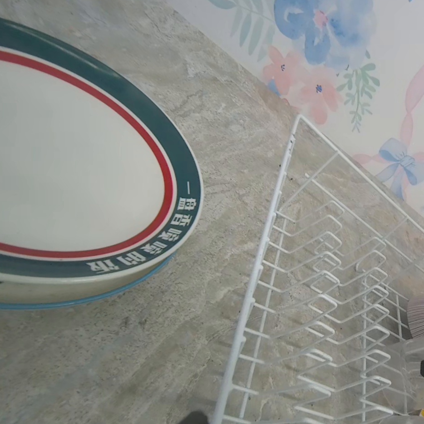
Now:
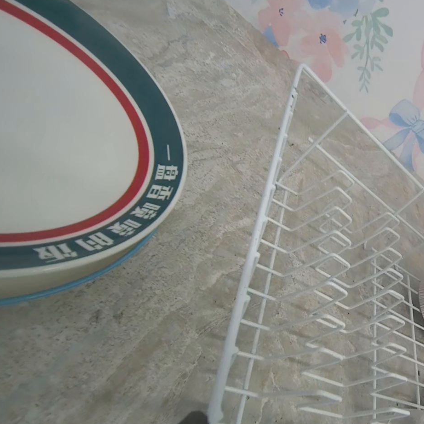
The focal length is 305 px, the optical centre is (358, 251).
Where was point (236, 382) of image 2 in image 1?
[239, 383]
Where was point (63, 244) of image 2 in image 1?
[108, 259]
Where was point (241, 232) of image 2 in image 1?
[245, 254]
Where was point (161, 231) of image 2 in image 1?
[179, 252]
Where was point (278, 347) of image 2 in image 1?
[276, 356]
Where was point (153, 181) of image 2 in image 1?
[176, 211]
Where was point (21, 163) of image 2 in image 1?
[76, 197]
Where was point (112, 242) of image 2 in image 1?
[145, 259]
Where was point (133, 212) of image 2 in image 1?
[160, 236]
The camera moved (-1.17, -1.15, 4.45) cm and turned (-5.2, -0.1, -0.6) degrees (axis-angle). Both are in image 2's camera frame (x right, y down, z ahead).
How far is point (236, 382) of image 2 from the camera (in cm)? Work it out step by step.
Match in image 1: (239, 383)
Lens distortion: small, but non-square pixels can throw off triangulation
Depth ≈ 25.1 cm
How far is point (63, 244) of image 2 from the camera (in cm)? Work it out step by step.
Match in image 1: (108, 259)
Lens distortion: small
Corrected for the turn = (108, 259) rotated by (5.2, 0.1, 0.6) degrees = (108, 229)
Disparity in x = 108 − 63 = 45 px
Pixels from centre = 108 − 358 = -250 px
Depth = (focal length × move right − pixels from centre × move ahead) / disparity = (305 × (-1.17) − (-250) × 4.45) / 45 = (-356.85 − (-1112.5)) / 45 = 755.65 / 45 = 16.8 cm
